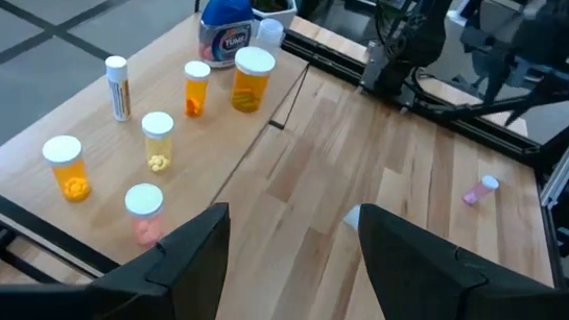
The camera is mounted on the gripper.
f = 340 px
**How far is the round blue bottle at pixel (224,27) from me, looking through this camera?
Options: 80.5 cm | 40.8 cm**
40.8 cm

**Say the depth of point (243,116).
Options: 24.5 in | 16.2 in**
16.2 in

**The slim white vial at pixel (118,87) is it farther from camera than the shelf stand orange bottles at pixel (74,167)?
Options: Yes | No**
Yes

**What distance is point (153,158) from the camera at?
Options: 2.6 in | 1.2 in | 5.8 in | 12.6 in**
12.6 in

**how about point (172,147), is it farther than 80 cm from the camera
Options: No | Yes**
No

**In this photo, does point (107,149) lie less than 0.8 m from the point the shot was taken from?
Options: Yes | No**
Yes

